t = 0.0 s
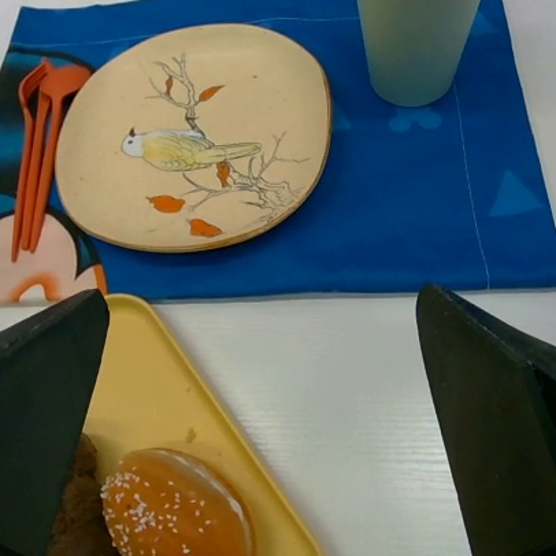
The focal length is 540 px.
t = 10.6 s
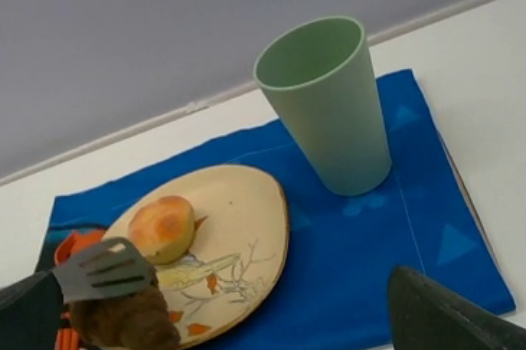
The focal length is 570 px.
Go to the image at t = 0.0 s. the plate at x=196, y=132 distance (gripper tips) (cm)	27
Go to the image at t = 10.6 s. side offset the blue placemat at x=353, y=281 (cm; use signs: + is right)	+9
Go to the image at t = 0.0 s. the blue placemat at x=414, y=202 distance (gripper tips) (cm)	22
